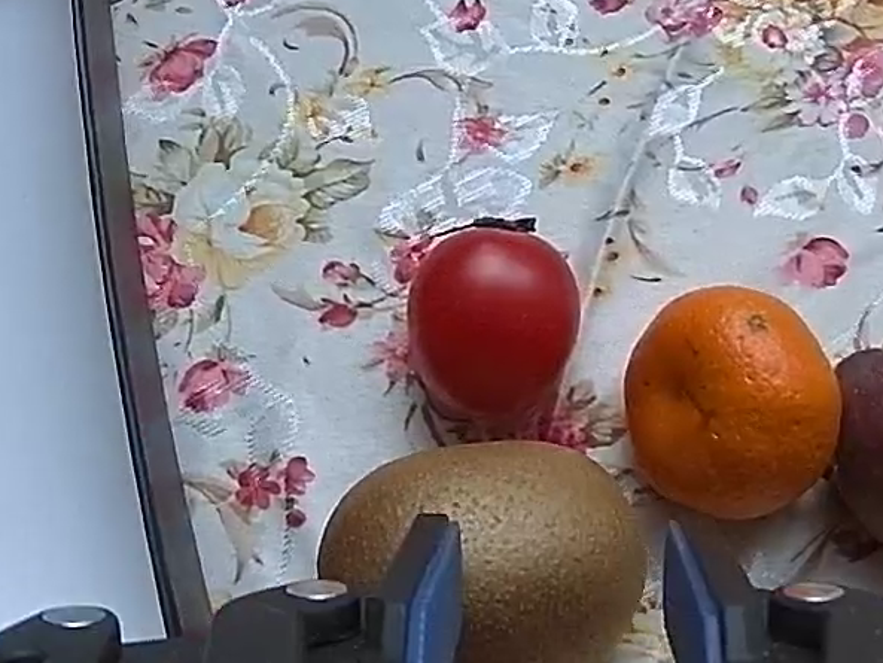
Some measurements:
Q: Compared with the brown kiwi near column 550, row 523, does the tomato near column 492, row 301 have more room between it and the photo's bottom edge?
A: yes
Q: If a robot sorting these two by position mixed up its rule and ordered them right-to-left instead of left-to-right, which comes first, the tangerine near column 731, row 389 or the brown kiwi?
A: the tangerine
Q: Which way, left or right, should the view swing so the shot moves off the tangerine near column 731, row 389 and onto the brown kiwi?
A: left
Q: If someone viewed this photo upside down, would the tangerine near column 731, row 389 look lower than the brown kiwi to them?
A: yes
